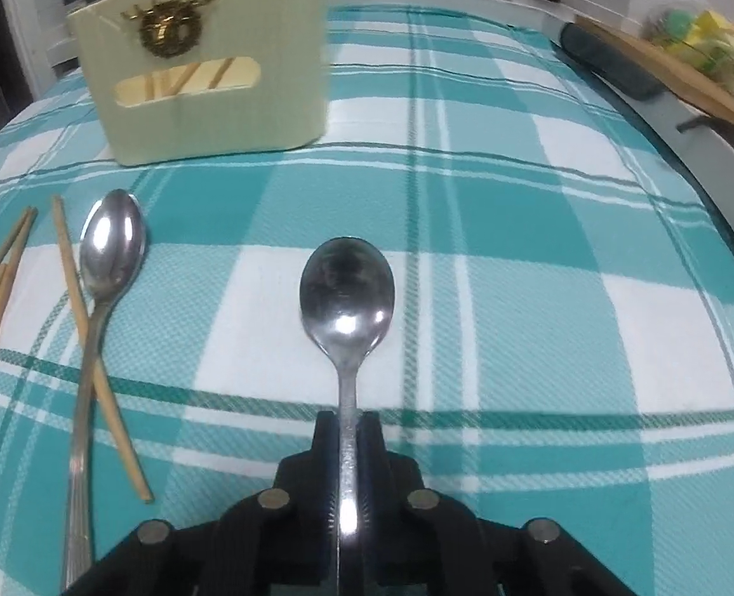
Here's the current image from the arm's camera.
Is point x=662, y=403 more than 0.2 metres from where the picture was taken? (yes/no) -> No.
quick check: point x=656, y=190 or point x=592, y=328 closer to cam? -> Comparing how far point x=656, y=190 and point x=592, y=328 are from the camera, the nearer is point x=592, y=328.
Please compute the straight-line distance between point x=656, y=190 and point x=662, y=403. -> The distance of point x=656, y=190 from point x=662, y=403 is about 0.188 metres.
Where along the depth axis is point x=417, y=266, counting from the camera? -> The z-distance from the camera to point x=417, y=266 is 0.169 metres.
